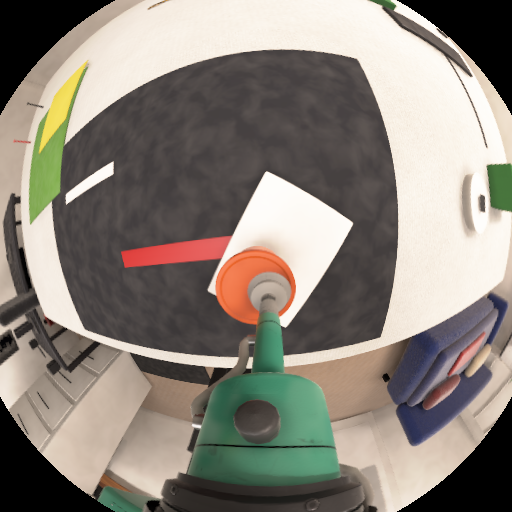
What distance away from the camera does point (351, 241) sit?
0.868 ft

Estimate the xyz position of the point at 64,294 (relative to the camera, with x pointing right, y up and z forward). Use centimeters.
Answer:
(-73.8, -14.8, 37.4)

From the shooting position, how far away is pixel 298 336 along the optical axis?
316mm

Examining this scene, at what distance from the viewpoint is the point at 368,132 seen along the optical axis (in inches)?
8.35

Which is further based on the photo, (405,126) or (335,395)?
(335,395)

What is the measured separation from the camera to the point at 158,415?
5.839 feet

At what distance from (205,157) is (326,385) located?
76.91 inches

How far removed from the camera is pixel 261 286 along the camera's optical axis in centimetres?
16.1

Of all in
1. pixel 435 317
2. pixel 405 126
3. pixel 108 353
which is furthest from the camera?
pixel 108 353

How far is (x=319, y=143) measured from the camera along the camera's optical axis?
229 millimetres

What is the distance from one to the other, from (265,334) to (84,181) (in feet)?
1.689

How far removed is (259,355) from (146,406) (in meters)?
3.641

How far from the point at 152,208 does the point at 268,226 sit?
21.0 cm

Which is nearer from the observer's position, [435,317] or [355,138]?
[355,138]

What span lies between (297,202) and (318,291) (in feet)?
0.508

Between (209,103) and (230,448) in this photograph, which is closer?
(230,448)

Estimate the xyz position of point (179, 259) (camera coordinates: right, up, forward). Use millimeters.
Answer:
(-134, -6, 289)

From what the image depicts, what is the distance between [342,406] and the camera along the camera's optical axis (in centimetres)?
144.3

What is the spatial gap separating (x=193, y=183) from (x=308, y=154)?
19.0 centimetres

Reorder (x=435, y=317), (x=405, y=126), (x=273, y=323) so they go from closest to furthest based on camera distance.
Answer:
1. (x=273, y=323)
2. (x=405, y=126)
3. (x=435, y=317)

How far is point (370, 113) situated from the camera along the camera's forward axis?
0.655 ft

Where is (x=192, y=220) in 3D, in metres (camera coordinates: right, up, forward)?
(-0.105, 0.058, 0.273)

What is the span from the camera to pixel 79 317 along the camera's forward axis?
38.1cm
